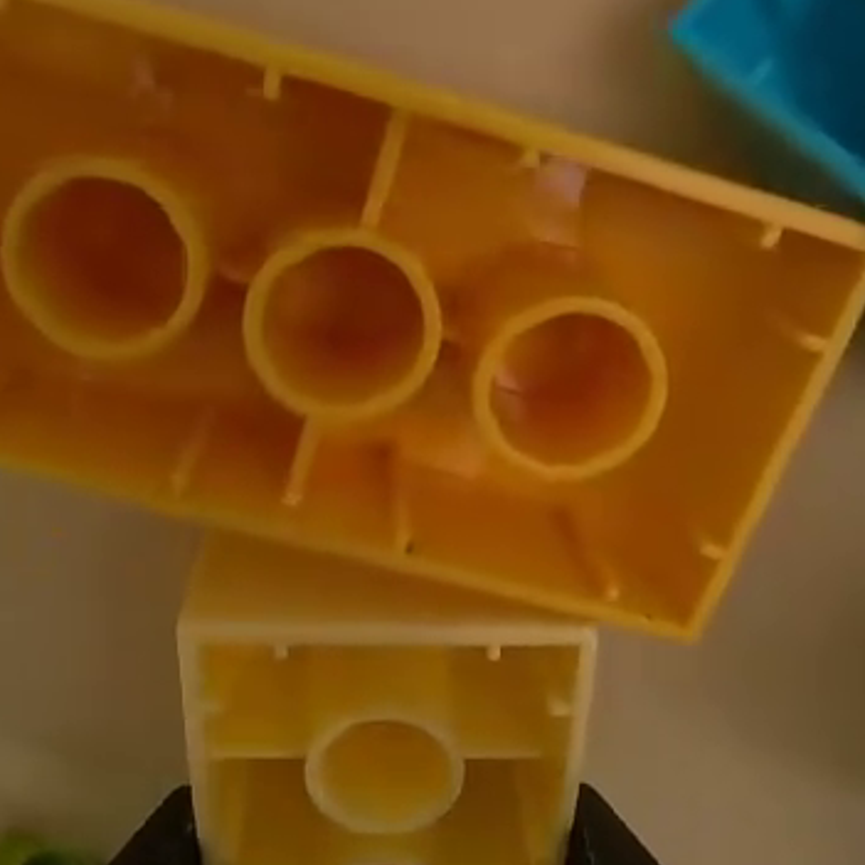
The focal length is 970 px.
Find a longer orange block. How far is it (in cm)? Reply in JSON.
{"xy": [208, 151], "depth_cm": 6.7}
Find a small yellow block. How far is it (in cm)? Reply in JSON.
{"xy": [385, 839], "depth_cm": 8.4}
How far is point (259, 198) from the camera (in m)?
0.07
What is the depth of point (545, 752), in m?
0.08
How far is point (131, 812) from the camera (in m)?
0.11
